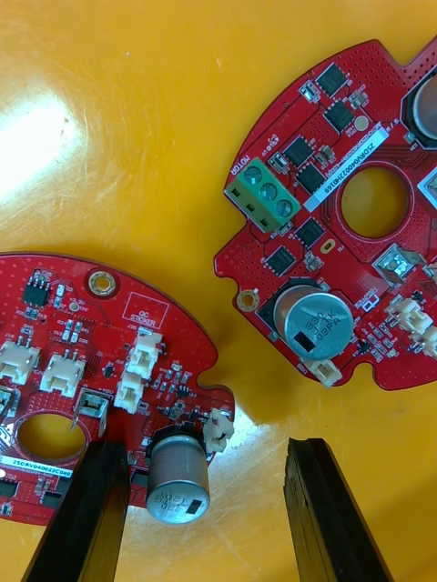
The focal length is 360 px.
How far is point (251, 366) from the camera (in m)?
0.109
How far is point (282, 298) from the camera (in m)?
0.090
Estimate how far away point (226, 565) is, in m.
0.130
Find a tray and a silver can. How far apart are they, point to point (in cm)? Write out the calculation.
Tray: pixel (218, 227), depth ≈ 9.7 cm
Silver can: pixel (179, 473), depth ≈ 8.8 cm
Difference across the image ≈ 6.3 cm
Depth difference = 9.7 - 8.8 = 0.9 cm
Total distance = √(difference across the image² + depth difference²) = √(6.3² + 0.9²) = 6.4 cm
